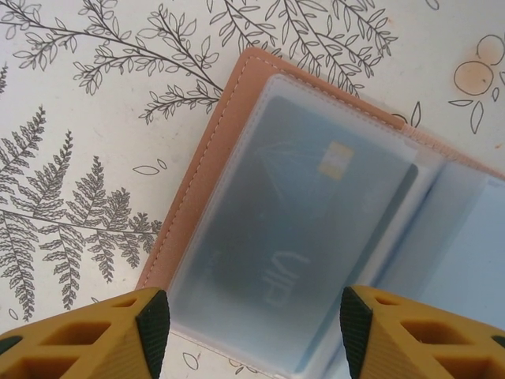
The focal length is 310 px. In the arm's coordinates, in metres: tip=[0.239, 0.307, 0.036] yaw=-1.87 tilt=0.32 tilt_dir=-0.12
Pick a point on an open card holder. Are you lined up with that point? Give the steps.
Open card holder: pixel (197, 197)
Going straight down, the gripper lands at: (257, 280)
Offset right in the picture: about -0.021 m
Offset up in the picture: about 0.029 m
Picture right, in the arm's axes = (cos(yaw), sin(yaw)) = (cos(-1.87), sin(-1.87)) = (-0.295, -0.956)
Picture up, in the arm's axes = (-sin(yaw), cos(yaw)) = (0.956, -0.295)
Move = offset right * picture right + offset up * picture up = -0.021 * (-0.295, -0.956) + 0.029 * (0.956, -0.295) = (0.034, 0.012) m
Goal = tip + move = (0.239, 0.307) + (0.034, 0.012) = (0.273, 0.319) m
Distance to move = sqrt(0.034^2 + 0.012^2) = 0.036 m
Lined up (within 0.02 m)? 0.036 >= 0.02, so no
